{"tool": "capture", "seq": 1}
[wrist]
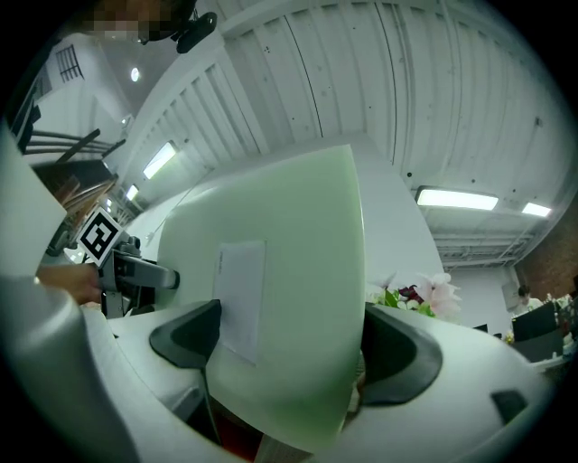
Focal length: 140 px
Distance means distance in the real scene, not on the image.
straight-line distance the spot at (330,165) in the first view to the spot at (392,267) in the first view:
343 mm
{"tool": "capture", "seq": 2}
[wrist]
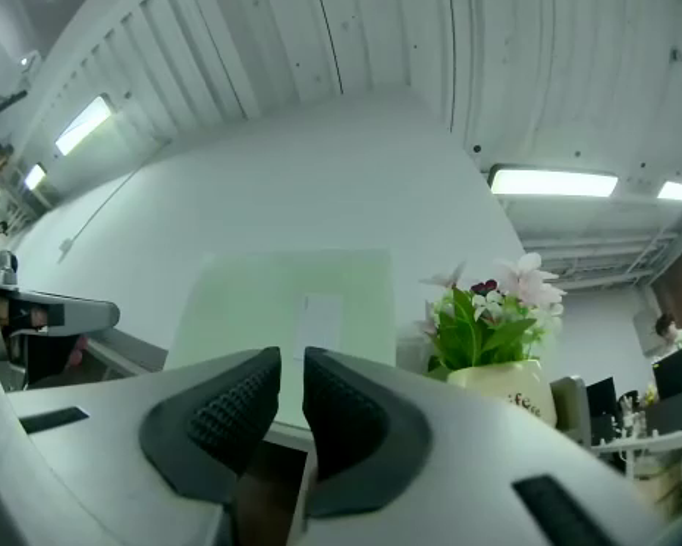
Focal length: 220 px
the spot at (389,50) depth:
947 mm
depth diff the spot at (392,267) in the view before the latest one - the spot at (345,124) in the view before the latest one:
-767 mm
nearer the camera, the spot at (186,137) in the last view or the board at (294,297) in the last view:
The board at (294,297) in the last view
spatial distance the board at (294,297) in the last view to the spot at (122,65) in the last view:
2168 mm
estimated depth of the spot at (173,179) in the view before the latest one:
1849 mm
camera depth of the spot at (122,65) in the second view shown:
673 mm
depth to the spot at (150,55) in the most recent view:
691 mm
